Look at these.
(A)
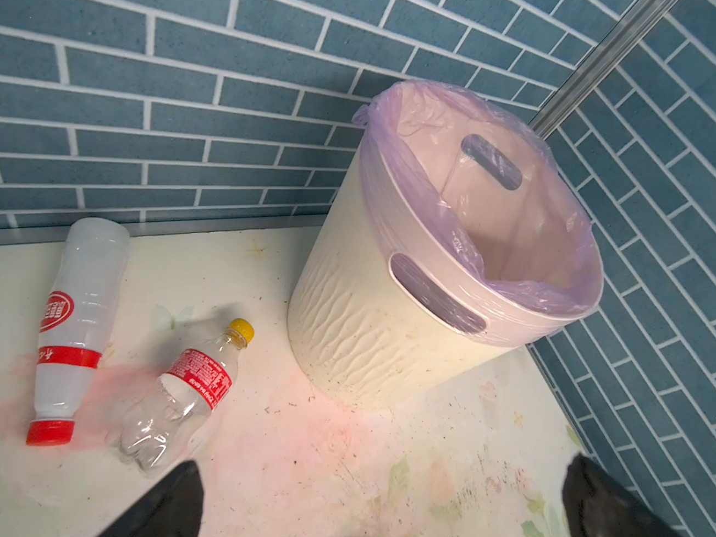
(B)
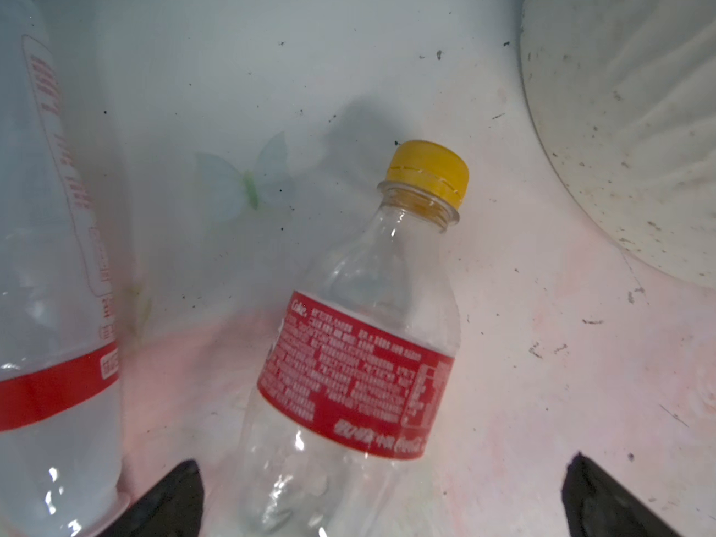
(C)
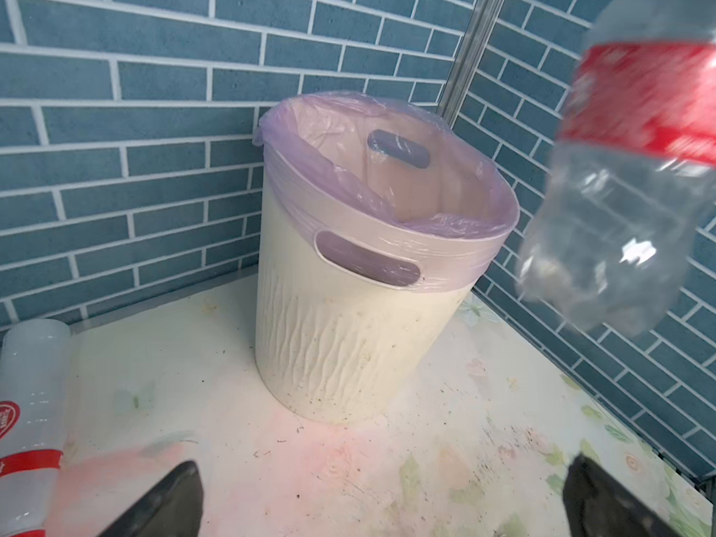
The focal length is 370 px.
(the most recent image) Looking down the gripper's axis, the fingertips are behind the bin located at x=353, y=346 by 22.4 cm.
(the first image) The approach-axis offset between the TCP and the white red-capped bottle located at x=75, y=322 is 22.3 cm.
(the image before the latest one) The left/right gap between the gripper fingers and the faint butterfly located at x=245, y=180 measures 6.2 cm to the left.
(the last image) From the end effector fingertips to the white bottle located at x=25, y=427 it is 41.0 cm.
